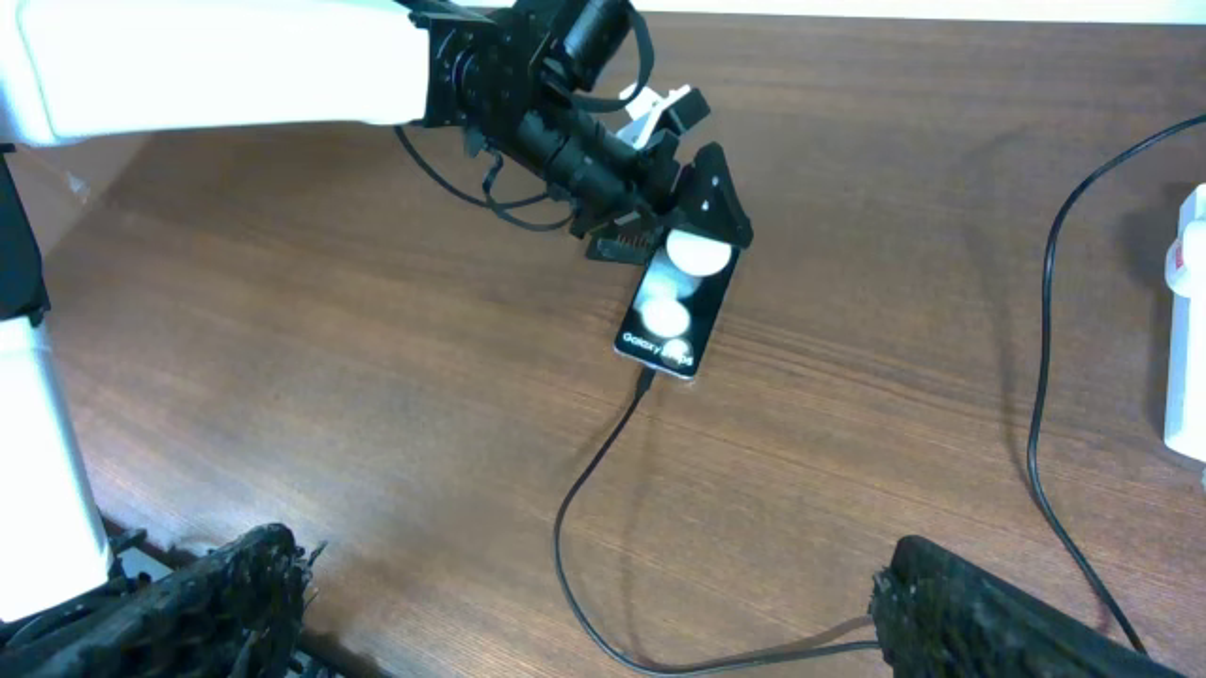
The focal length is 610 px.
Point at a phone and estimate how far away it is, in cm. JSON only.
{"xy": [671, 313], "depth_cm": 52.3}
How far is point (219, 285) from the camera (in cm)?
69.2
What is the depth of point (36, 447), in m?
0.292
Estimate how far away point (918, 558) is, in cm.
8.7
